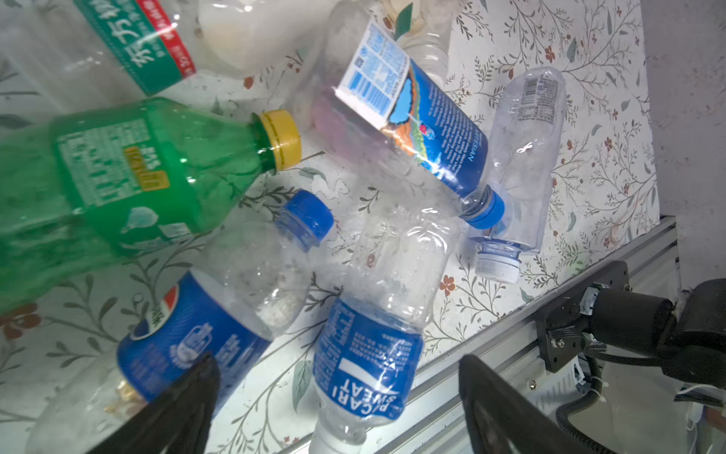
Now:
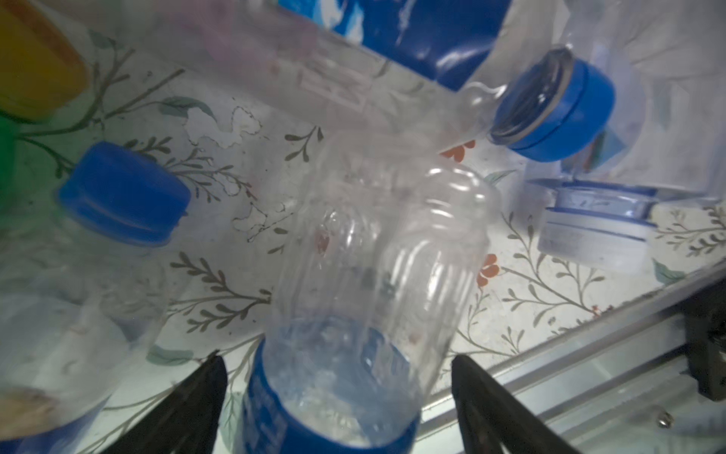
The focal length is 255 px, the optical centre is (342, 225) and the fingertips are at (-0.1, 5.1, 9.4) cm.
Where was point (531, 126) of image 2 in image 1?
[477, 213]
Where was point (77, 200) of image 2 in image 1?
[298, 215]
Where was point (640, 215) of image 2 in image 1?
[515, 256]
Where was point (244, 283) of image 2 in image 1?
[326, 281]
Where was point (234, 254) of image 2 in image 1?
[324, 262]
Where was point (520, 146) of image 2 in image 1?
[471, 221]
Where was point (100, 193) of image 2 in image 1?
[308, 209]
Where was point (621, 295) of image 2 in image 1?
[508, 307]
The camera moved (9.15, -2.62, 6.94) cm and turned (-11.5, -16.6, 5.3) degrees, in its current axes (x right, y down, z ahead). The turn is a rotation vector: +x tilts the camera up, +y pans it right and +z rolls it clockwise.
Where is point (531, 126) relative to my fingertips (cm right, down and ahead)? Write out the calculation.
Match in image 1: (477, 213)
Lens distortion: small
Corrected for the turn = (477, 213) rotated by (11.5, 16.6, -5.3) degrees = (597, 130)
Parallax in x = 597 - 531 = 66 px
Pixels from centre = 597 - 342 = 255 px
Depth = (focal length × move right - pixels from centre × move ahead) / parallax = (255 × 9.15 - 255 × 6.94) / 66 = (2333.25 - 1769.7) / 66 = 563.55 / 66 = 8.5 cm
Right of the camera ≈ 6.3 cm
Down from the camera ≈ -3.1 cm
From the fingertips = (right, down, depth) - fingertips = (6.3, -3.1, 8.5) - (-0.1, 5.1, 9.4) = (6.4, -8.2, -0.9) cm
Is that point where the fingertips would close? no
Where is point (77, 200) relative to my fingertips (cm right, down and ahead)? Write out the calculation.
Match in image 1: (298, 215)
Lens distortion: small
Corrected for the turn = (298, 215) rotated by (11.5, 16.6, -5.3) degrees = (369, 163)
Parallax in x = 369 - 77 = 292 px
Pixels from centre = 369 - 342 = 27 px
Depth = (focal length × move right - pixels from centre × move ahead) / parallax = (255 × 9.15 - 27 × 6.94) / 292 = (2333.25 - 187.38) / 292 = 2145.87 / 292 = 7.3 cm
Right of the camera = (x - centre x) × depth / focal length = (77 - 342) × 7.3 / 255 = -7.6 cm
Down from the camera = (y - centre y) × depth / focal length = (200 - 225) × 7.3 / 255 = -0.7 cm
From the fingertips = (right, down, depth) - fingertips = (-7.6, -0.7, 7.3) - (-0.1, 5.1, 9.4) = (-7.5, -5.8, -2.1) cm
Is that point where the fingertips would close? no
